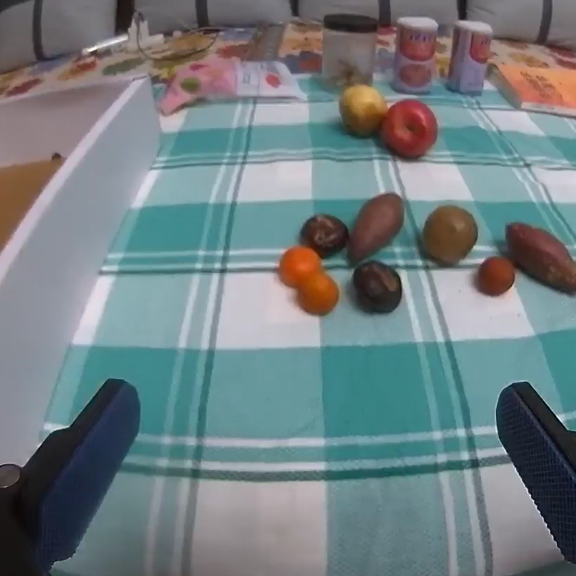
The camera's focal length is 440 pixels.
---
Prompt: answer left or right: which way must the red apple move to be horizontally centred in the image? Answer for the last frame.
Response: Left

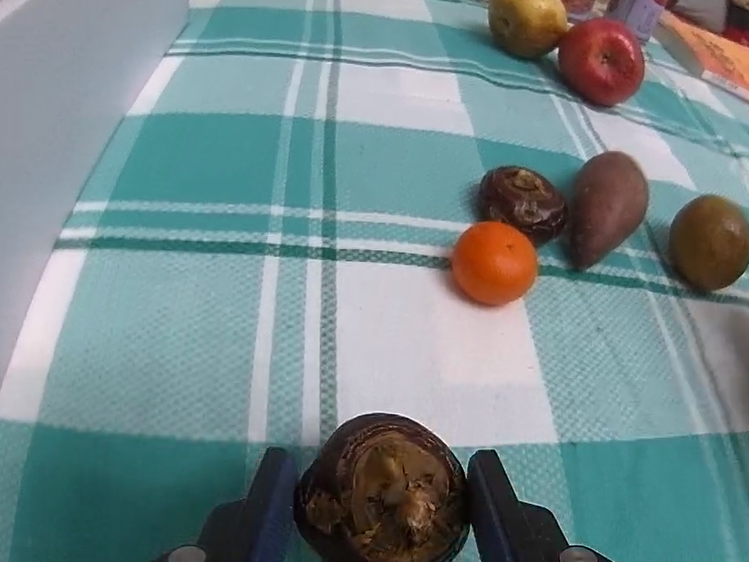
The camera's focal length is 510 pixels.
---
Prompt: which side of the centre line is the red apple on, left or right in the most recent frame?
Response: Right

